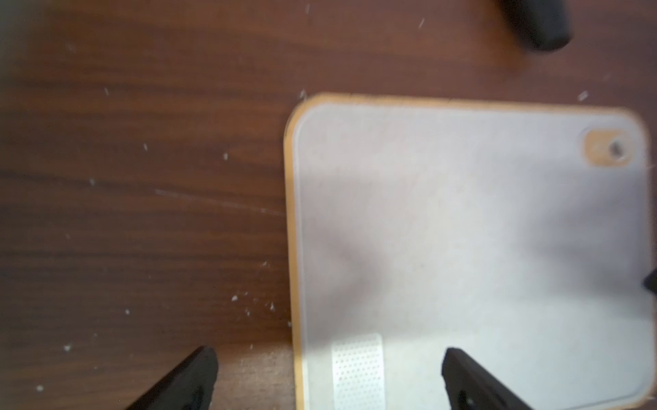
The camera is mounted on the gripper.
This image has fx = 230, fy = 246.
How far ahead of the fingertips, along the gripper's axis, is the cutting board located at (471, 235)?
Answer: The cutting board is 0.06 meters ahead.
What horizontal-and-vertical displacement aligns the gripper with the cutting board?
Answer: That's 0.09 meters right and 0.01 meters up.
